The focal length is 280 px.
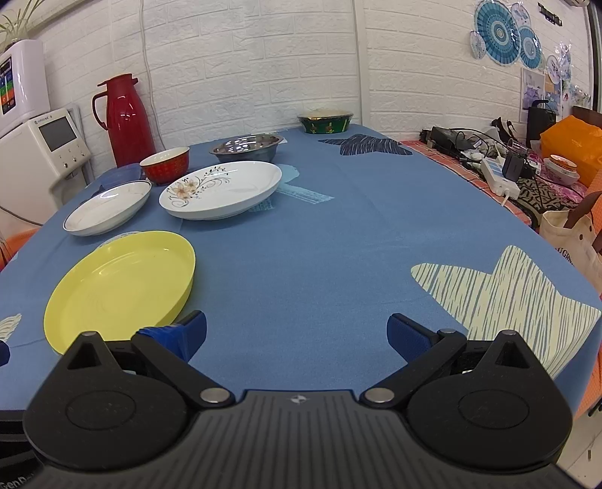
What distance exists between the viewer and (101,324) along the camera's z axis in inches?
7.91

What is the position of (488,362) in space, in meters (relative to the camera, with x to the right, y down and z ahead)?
(0.053, 0.033, 0.061)

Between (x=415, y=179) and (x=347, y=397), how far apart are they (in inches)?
16.17

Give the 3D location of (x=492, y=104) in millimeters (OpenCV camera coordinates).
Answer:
(801, -594, 859)

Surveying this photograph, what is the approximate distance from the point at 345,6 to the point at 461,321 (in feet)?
3.05

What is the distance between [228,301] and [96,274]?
0.607 ft

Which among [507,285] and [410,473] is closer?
[410,473]

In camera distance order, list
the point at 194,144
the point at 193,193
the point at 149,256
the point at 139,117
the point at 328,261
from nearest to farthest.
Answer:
the point at 328,261 < the point at 149,256 < the point at 193,193 < the point at 139,117 < the point at 194,144

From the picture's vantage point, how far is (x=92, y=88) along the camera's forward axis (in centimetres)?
62.3

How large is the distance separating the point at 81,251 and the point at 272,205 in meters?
0.30

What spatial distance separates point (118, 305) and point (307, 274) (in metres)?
0.18

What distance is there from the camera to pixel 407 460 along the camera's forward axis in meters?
0.04

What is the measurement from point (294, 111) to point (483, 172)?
0.59 m

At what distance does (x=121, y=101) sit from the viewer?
1.997 ft

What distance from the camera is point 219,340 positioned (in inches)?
7.49

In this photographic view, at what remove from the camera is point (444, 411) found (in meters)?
0.05

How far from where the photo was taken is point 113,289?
24.2cm

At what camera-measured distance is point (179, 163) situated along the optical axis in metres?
0.48

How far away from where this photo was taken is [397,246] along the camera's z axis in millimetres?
267

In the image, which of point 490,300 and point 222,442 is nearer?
point 222,442

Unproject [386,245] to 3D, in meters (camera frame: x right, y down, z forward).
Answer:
(0.085, -0.001, 0.270)

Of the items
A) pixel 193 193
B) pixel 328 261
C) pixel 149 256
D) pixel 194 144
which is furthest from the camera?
pixel 194 144

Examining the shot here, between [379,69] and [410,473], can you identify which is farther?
[379,69]
